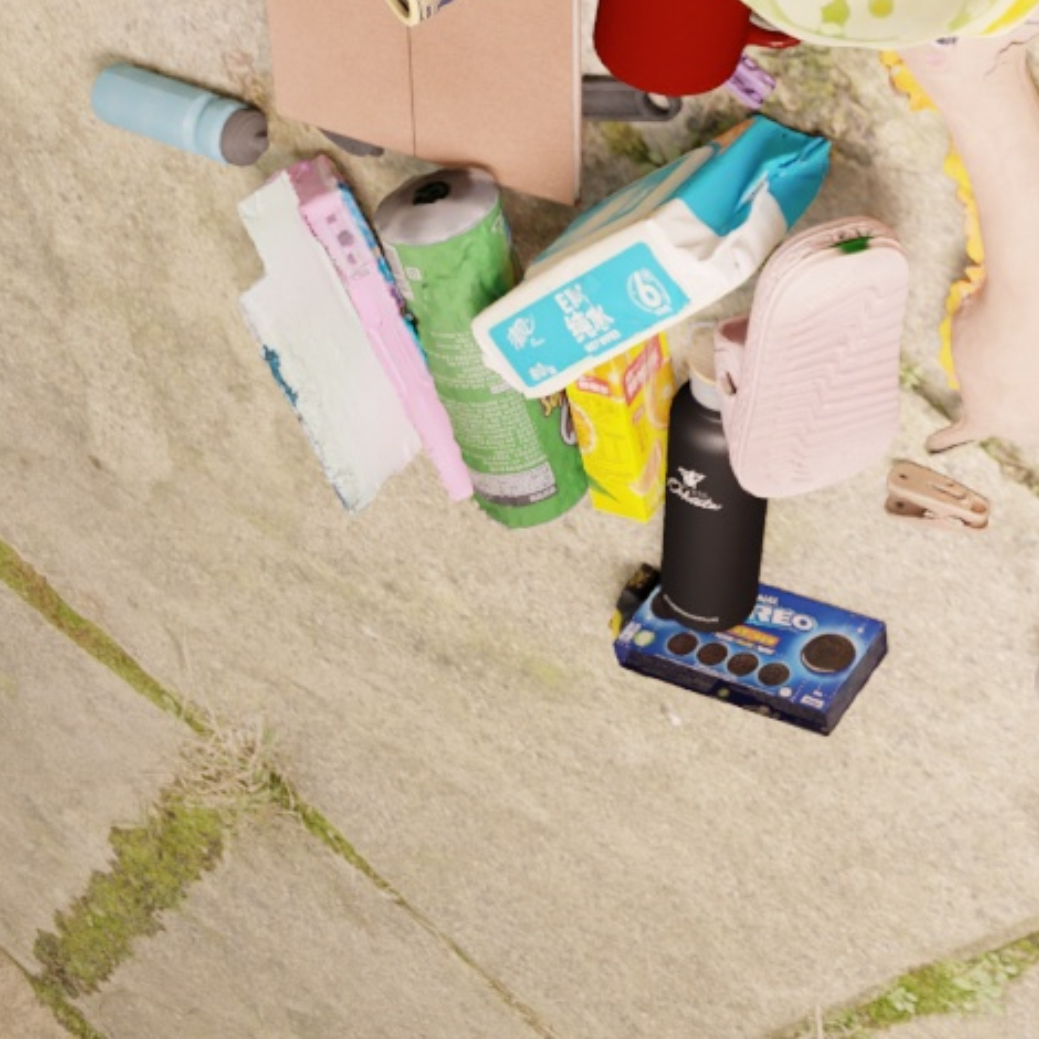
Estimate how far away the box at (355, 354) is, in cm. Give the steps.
Opposite edges: (316, 156), (455, 500)
True span parallel to the image plane ≈ 23.0 cm
Apparent span = √((455 - 316)² + (500 - 156)²) = 371 px
Focal length ≈ 2030 px
Depth = focal length · true span / apparent span = 2030 · 23.0 / 371 = 125.8 cm
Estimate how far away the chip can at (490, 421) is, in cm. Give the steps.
Opposite edges: (424, 172), (552, 520)
True span parallel to the image plane ≈ 21.3 cm
Apparent span = √((552 - 424)² + (520 - 172)²) = 371 px
Depth = focal length · true span / apparent span = 2030 · 21.3 / 371 = 116.5 cm
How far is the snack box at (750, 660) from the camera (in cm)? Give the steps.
Opposite edges: (636, 606), (867, 682)
True span parallel to the image plane ≈ 14.9 cm
Apparent span = √((867 - 636)² + (682 - 606)²) = 243 px
Depth = focal length · true span / apparent span = 2030 · 14.9 / 243 = 124.5 cm
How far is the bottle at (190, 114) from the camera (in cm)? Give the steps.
Opposite edges: (91, 87), (269, 144)
True span parallel to the image plane ≈ 11.7 cm
Apparent span = √((269 - 91)² + (144 - 87)²) = 187 px
Depth = focal length · true span / apparent span = 2030 · 11.7 / 187 = 127.0 cm
